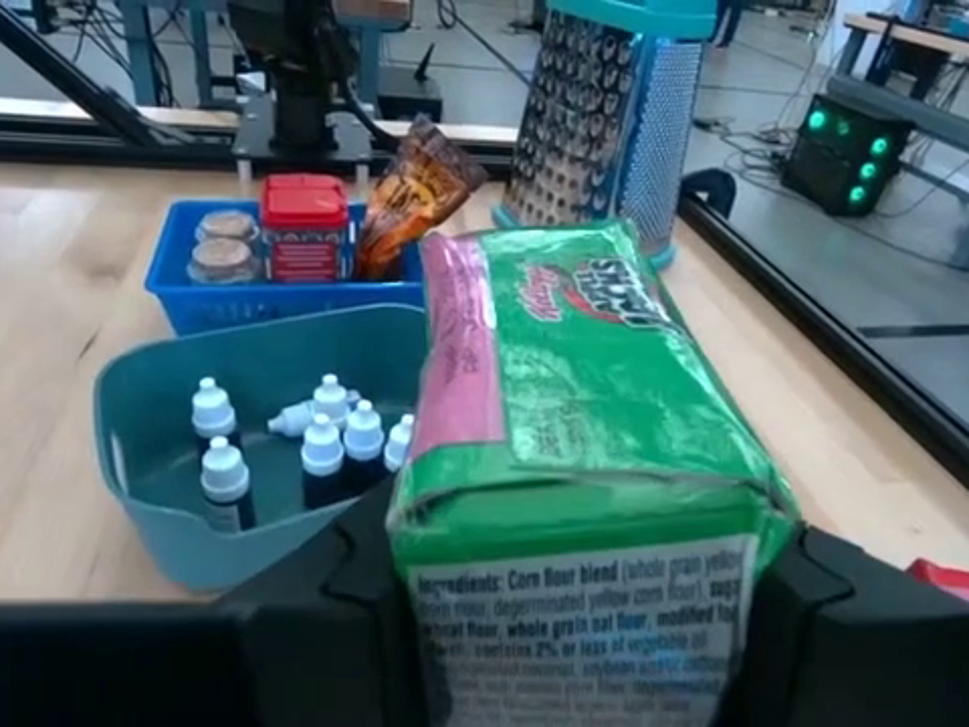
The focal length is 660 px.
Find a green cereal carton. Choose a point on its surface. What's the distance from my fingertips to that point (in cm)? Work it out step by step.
Where the fingertips would meet: at (555, 472), depth ≈ 10.9 cm
Green cereal carton: at (590, 517), depth ≈ 6.4 cm
Ahead = object depth − fingertip depth = 6.4 − 10.9 = -4.5 cm
Right of the fingertips ≈ -0.1 cm
Down from the fingertips ≈ -0.3 cm
Straight-line distance = √(ahead² + right² + down²) = √((-4.5)² + (-0.1)² + (-0.3)²) = 4.5 cm
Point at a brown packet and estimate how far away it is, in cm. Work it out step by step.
Pixel: (435, 174)
Edges: (355, 252), (455, 146)
Size in the image = √((455 − 355)² + (252 − 146)²) = 146 px
Actual size ≈ 9.0 cm
Depth = focal length × actual size ÷ size in the image = 660 × 9.0 ÷ 146 = 40.7 cm
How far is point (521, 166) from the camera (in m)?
0.55
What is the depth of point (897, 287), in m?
2.62
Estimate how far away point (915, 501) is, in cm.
35.2
